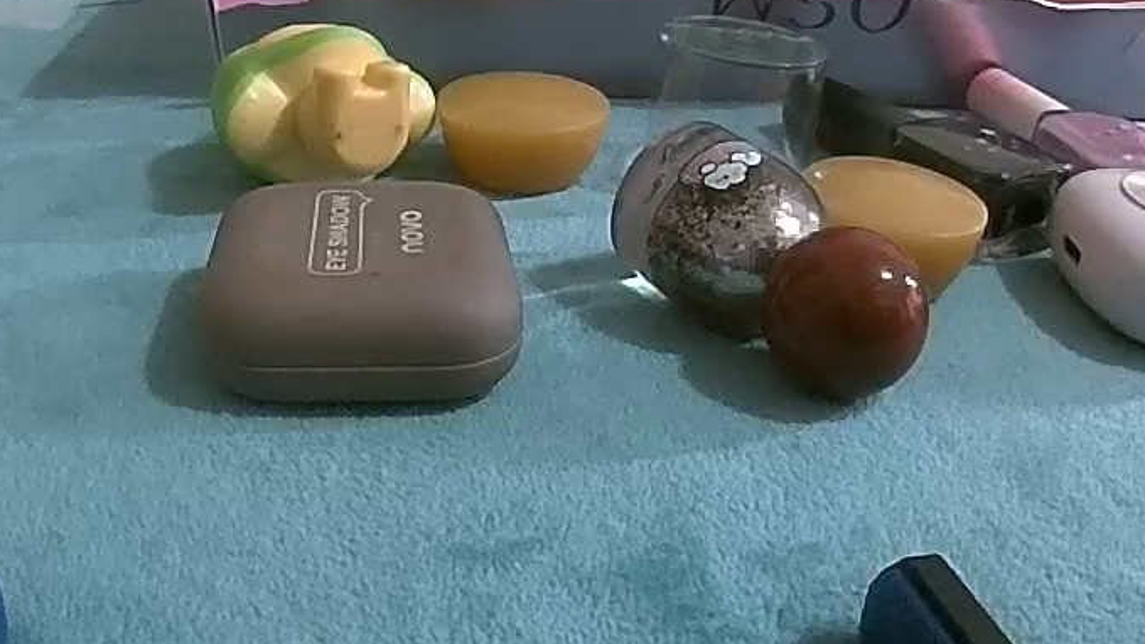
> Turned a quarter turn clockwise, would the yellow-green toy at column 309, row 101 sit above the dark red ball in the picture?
yes
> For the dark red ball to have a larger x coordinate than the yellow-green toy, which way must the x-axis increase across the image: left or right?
right
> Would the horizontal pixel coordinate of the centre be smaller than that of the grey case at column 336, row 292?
no
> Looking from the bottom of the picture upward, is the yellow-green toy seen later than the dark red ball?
yes
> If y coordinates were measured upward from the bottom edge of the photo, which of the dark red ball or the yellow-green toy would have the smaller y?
the dark red ball
